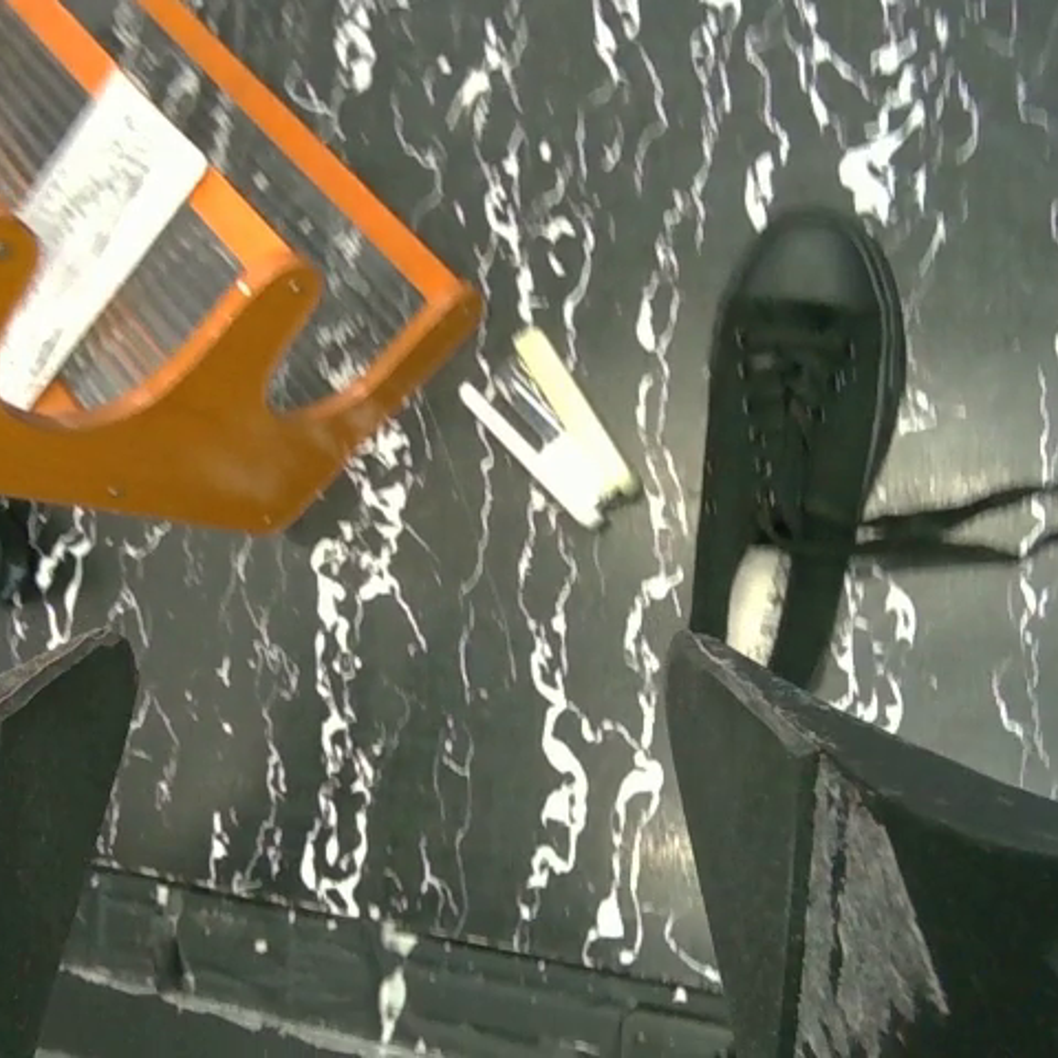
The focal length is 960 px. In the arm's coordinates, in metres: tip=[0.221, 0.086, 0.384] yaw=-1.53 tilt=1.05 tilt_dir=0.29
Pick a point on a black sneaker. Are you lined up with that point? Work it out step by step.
Black sneaker: pixel (807, 373)
Going straight down, the gripper lands at: (705, 656)
Offset right in the image ~ 0.057 m
Offset up in the image ~ 0.129 m
Image right, in the arm's axes = (cos(yaw), sin(yaw)) = (cos(-1.53), sin(-1.53)) = (0.041, -0.999)
Image up, in the arm's axes = (-sin(yaw), cos(yaw)) = (0.999, 0.041)
Move = offset right * image right + offset up * image up = 0.057 * (0.041, -0.999) + 0.129 * (0.999, 0.041) = (0.131, -0.052) m
Target = tip + move = (0.221, 0.086) + (0.131, -0.052) = (0.352, 0.034) m
Distance to move = sqrt(0.131**2 + (-0.052)**2) = 0.141 m
Lined up (within 0.02 m)? 0.141 >= 0.02, so no
